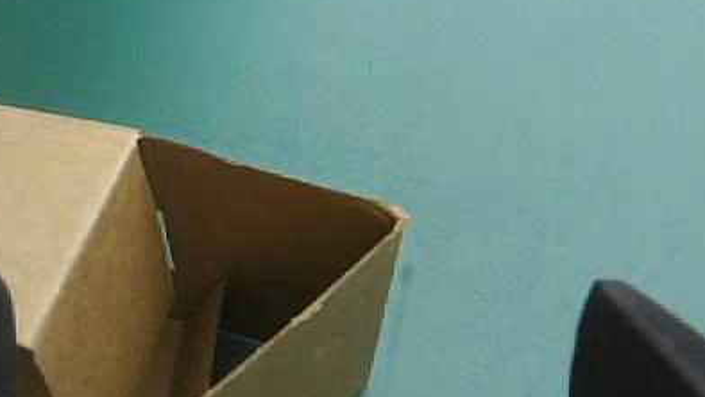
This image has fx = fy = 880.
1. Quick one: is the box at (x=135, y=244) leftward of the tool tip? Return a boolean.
true
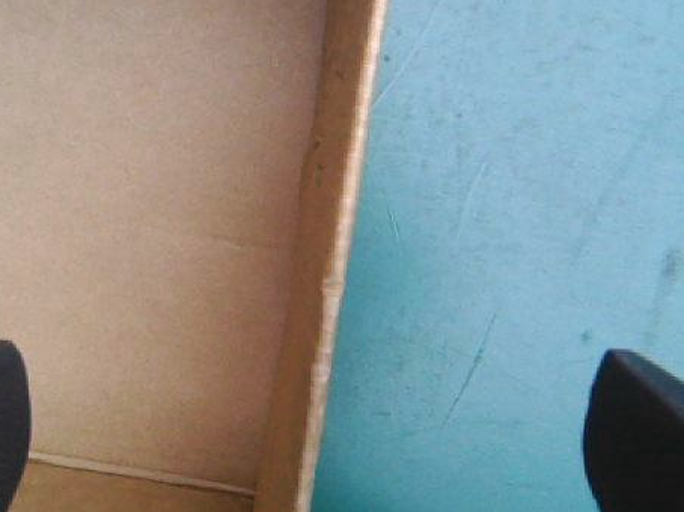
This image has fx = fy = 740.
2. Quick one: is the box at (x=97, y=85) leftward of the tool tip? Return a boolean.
true
